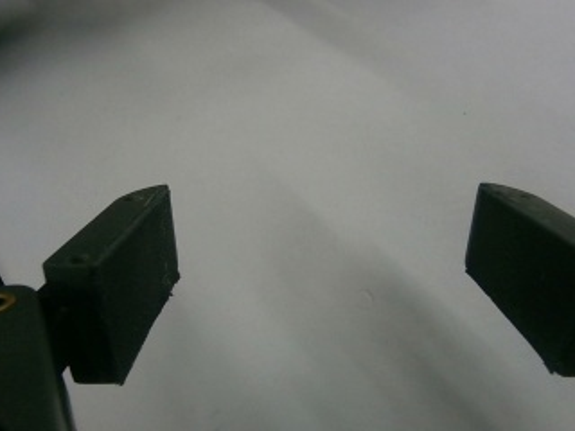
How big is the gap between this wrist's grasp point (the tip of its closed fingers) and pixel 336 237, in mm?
35

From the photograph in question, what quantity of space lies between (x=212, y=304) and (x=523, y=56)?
0.555 ft

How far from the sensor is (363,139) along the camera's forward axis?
0.165 meters

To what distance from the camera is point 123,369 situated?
0.249 feet

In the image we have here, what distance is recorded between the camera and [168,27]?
22.3 cm

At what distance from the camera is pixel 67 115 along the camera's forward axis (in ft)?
0.669

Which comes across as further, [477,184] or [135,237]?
[477,184]

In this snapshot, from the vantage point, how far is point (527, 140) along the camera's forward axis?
5.94 inches

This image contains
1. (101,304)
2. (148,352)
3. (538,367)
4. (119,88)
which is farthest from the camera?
(119,88)

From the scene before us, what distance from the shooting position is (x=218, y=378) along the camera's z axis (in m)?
0.130

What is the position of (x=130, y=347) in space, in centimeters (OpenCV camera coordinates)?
(-3.1, 2.6, 7.9)

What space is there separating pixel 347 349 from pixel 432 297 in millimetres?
33

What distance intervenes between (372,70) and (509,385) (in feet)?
0.454

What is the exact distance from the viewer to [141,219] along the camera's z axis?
3.31 inches

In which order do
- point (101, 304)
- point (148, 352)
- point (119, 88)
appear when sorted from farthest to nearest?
point (119, 88), point (148, 352), point (101, 304)

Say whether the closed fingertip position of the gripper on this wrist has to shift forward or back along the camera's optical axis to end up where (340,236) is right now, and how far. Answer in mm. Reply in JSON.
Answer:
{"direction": "forward", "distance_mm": 34}

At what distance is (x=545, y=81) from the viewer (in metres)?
0.162

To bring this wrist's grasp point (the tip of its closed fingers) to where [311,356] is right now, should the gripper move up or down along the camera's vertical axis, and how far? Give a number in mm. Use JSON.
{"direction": "down", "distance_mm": 40}

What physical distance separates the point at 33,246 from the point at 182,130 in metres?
0.082

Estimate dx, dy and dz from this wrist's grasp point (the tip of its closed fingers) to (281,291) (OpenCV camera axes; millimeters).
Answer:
(-13, 21, 28)

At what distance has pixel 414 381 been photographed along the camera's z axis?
0.120 m

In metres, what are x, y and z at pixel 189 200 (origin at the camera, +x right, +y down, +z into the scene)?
(-0.041, -0.006, 0.165)

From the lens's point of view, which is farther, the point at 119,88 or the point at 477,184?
the point at 119,88

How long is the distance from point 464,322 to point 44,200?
182 millimetres

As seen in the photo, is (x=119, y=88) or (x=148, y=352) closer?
(x=148, y=352)

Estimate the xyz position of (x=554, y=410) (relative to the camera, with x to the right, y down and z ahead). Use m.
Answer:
(0.076, 0.056, 0.110)

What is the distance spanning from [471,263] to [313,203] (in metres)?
0.069
